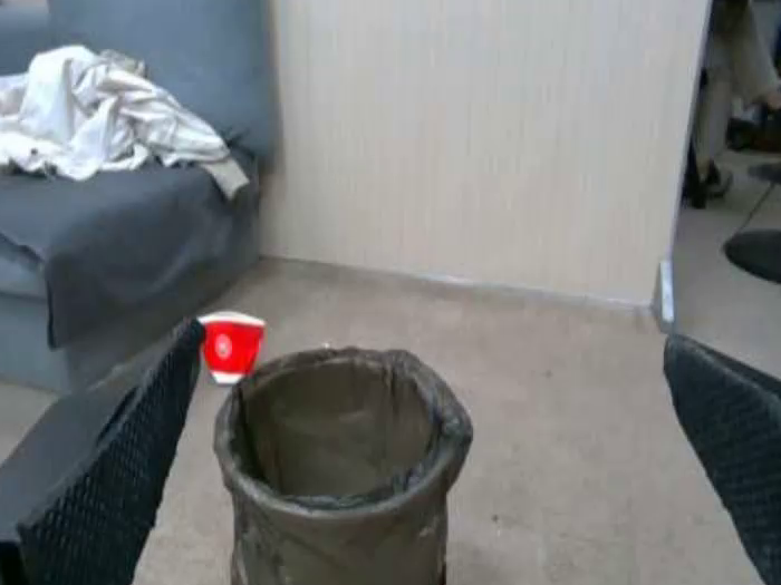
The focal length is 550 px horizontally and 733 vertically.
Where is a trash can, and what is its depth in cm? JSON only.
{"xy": [343, 446], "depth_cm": 70.6}
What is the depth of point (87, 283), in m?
1.060
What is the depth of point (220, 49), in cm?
144.2
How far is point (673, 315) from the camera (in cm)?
140.8
